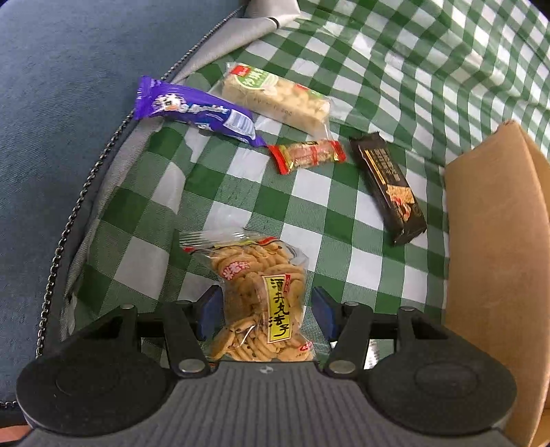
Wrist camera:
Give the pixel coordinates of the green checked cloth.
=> x=344, y=213
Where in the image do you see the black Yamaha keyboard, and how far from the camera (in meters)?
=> I don't see any black Yamaha keyboard in this image.
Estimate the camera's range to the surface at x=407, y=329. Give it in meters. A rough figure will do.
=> 0.07 m or so.
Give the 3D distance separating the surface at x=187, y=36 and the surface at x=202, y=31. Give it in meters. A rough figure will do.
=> ~0.04 m
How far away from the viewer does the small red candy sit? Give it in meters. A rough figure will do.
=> About 0.22 m from the camera.
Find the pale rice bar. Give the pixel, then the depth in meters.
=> x=275, y=98, 0.21 m
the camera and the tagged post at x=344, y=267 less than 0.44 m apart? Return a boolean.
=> I don't see the tagged post anywhere in the frame.
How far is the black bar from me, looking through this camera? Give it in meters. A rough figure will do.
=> The depth is 0.22 m.
